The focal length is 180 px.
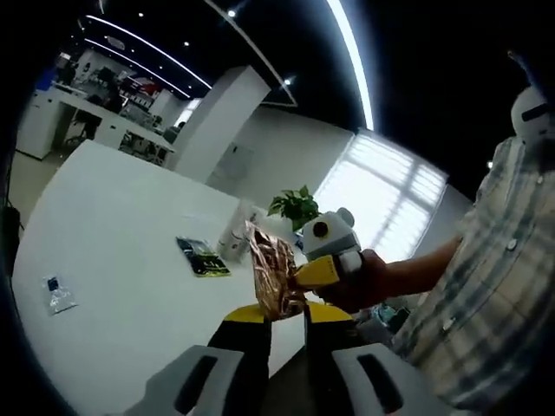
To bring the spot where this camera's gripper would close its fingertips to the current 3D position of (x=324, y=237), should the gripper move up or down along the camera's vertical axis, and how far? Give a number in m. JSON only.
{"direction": "up", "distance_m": 0.024}

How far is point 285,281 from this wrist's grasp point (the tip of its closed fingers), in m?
0.016

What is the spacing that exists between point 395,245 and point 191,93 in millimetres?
6703

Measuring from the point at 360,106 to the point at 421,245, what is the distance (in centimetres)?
219.4

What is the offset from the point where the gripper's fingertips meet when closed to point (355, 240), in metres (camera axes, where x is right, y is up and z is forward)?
(0.099, 0.020, 0.116)

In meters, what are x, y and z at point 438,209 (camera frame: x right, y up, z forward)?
(2.120, 0.132, 1.891)

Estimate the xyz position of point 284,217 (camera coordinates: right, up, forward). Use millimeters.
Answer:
(-13, 12, 1283)

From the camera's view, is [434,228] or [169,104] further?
[169,104]

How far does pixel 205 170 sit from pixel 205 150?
1.118ft

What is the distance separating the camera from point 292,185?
2855mm

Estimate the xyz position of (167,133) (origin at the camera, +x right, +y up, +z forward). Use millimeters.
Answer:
(-2436, 1752, 2899)

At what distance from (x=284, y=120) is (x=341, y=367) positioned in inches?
144.36

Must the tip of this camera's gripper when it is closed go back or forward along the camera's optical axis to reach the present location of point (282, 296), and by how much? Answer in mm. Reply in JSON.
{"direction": "back", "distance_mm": 20}

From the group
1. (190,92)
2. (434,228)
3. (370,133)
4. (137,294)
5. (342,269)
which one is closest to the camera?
(342,269)

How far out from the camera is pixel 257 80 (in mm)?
2325

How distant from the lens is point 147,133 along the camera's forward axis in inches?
74.94

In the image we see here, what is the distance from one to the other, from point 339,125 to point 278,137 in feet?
3.671

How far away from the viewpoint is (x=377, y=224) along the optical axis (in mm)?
2265

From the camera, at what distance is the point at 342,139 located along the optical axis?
8.722 ft

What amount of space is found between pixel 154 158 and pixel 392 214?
4.098 metres

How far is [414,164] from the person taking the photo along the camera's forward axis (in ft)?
6.974

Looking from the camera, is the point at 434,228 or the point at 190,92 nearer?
the point at 434,228

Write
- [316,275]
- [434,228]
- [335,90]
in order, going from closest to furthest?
[316,275], [434,228], [335,90]

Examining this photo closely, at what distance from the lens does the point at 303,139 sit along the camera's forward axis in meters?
2.930

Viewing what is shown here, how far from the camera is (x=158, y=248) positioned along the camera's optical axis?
1.089ft

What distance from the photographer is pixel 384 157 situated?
7.691 ft

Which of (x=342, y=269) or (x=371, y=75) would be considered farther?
(x=371, y=75)
